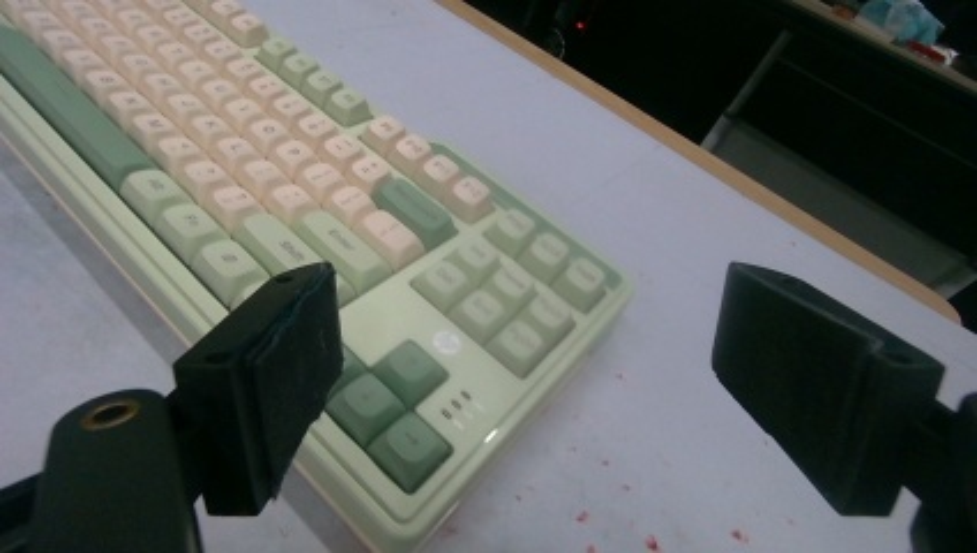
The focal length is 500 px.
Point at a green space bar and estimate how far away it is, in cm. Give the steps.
Location: (107, 148)
Edge pixels: (50, 123), (81, 92)
Span in pixels = sqrt((81 - 50)**2 + (123 - 92)**2) = 44 px
Real span ~ 1.8 cm
Depth = focal length * real span / span in pixels = 500 * 1.8 / 44 = 20.5 cm
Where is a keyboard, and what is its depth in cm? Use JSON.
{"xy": [236, 173], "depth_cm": 20.6}
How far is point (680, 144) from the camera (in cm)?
49.2
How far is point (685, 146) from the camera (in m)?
0.491
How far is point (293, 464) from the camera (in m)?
0.155
